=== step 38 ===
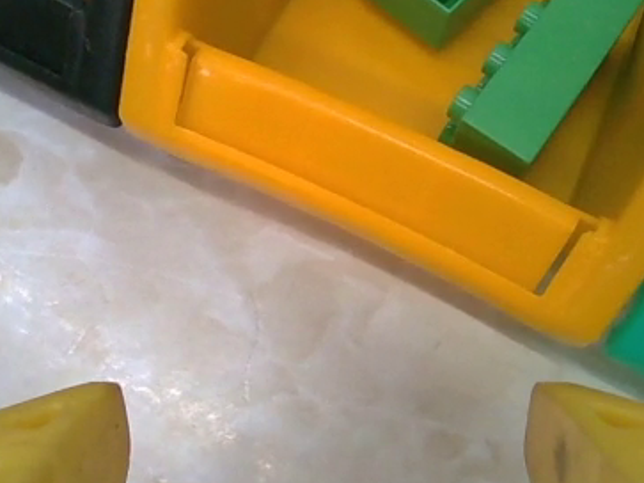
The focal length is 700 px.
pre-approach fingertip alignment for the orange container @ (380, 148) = 1.2 centimeters right, 0.8 centimeters up
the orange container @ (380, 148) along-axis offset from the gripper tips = 6.7 centimeters
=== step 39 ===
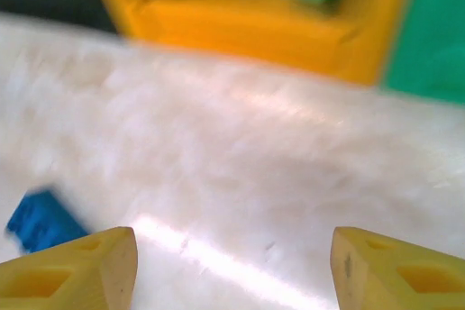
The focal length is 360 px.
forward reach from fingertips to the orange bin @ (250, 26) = 8.0 centimeters
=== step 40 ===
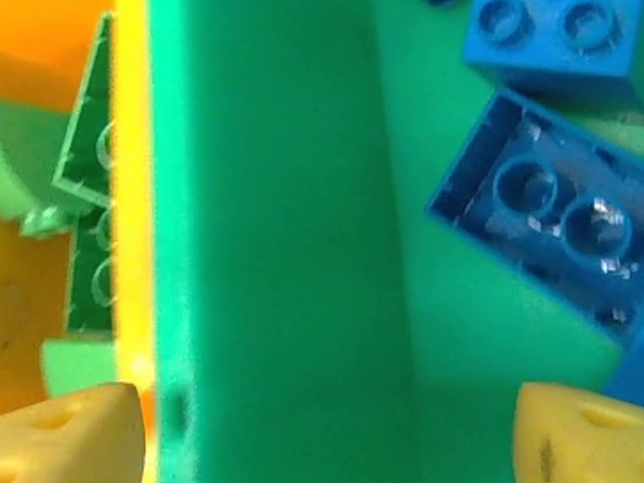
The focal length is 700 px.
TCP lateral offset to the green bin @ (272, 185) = 1.0 centimeters left
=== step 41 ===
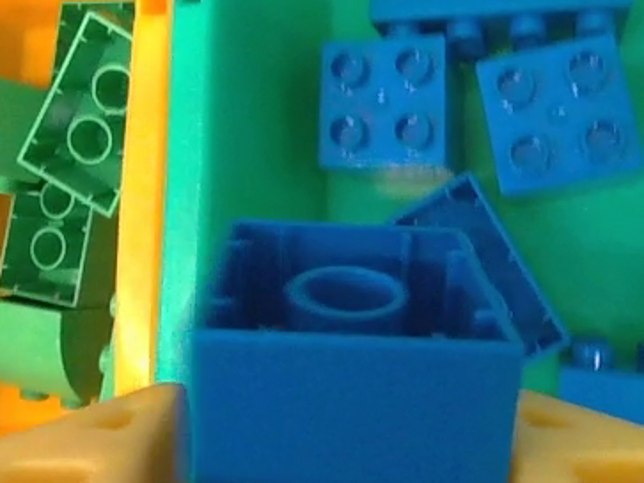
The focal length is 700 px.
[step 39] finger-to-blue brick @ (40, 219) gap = 17.9 centimeters
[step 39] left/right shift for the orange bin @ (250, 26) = 0.7 centimeters right
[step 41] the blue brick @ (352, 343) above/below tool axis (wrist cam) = 2.9 centimeters up
